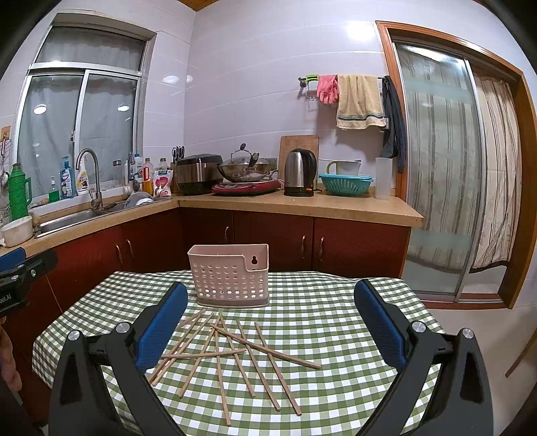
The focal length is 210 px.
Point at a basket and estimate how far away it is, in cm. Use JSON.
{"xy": [230, 276], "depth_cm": 45.7}
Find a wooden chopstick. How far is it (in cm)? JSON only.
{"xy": [271, 358], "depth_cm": 32.5}
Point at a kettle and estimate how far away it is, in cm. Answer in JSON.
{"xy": [301, 164], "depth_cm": 94.7}
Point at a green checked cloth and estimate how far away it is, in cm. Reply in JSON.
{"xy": [312, 320], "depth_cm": 43.2}
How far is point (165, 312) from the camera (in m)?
0.084
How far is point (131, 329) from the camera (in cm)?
6.3
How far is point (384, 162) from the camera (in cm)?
87.3
